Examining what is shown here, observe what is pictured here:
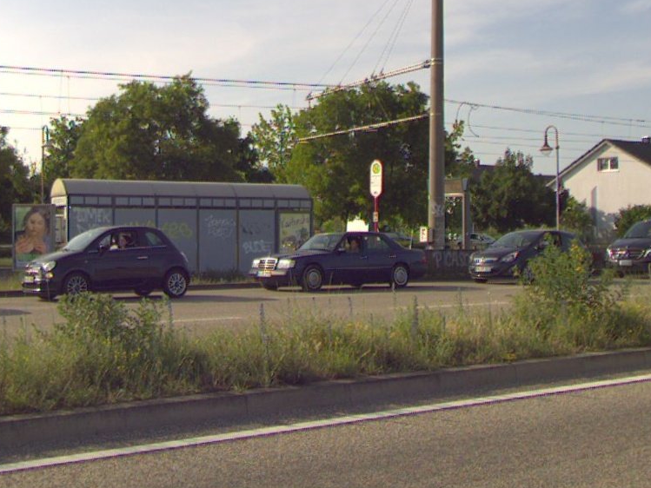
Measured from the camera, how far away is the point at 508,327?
9.42 m

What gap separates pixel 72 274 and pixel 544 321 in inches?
381

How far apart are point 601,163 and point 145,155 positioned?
5511 centimetres

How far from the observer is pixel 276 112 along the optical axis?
2789 inches

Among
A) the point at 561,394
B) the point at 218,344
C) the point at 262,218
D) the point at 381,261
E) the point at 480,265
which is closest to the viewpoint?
the point at 218,344

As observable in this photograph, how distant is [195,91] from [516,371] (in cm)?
3463

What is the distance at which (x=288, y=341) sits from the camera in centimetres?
749

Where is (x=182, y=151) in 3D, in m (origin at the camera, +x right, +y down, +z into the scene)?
(-6.38, -4.00, 37.88)

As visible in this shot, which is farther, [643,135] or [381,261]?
[643,135]

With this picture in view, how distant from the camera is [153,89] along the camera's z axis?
40.7 meters

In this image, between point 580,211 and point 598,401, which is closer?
point 598,401

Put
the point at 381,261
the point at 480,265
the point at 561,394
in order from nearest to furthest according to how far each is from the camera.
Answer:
the point at 561,394, the point at 381,261, the point at 480,265

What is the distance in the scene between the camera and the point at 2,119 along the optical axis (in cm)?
4079

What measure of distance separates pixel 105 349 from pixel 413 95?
39.6 m

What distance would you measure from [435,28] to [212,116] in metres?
14.7

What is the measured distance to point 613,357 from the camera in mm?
9358

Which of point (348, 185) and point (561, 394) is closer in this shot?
point (561, 394)

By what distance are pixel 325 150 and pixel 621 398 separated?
37063mm

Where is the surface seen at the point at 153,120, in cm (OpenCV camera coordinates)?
(-798, -552, 3885)

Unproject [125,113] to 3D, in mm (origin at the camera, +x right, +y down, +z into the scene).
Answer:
(-9419, -5939, 39428)

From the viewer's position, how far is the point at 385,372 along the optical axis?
7.30m

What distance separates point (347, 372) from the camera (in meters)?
7.15

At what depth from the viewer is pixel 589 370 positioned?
8.69 m
